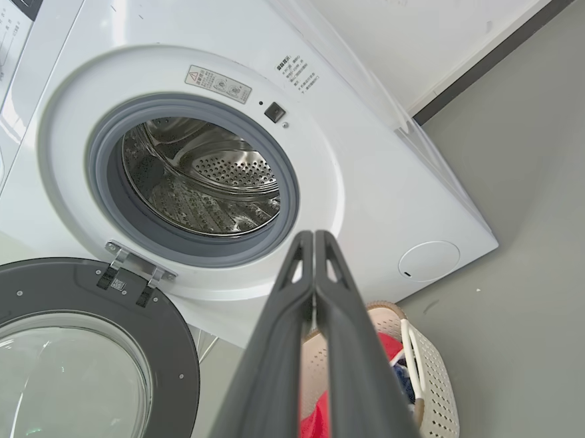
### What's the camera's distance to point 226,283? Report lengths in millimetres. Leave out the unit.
685

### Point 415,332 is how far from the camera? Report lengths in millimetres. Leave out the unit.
492

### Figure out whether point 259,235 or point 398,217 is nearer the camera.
point 398,217

